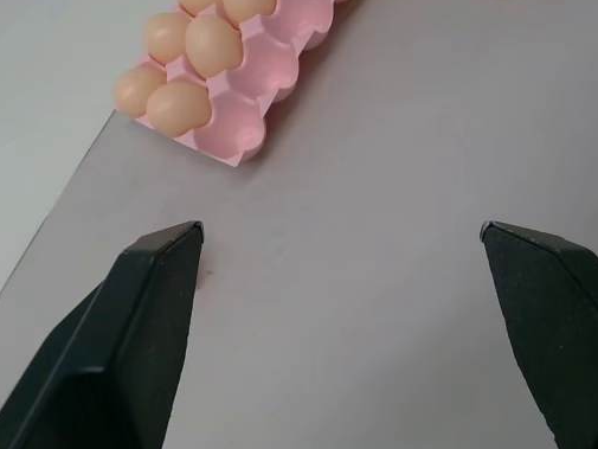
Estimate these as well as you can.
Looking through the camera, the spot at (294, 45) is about 29 centimetres away.
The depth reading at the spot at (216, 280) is 29 centimetres.
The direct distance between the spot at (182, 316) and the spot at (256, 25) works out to 26 centimetres.
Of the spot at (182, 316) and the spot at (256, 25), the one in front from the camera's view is the spot at (182, 316).
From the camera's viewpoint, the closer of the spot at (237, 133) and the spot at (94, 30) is the spot at (237, 133).
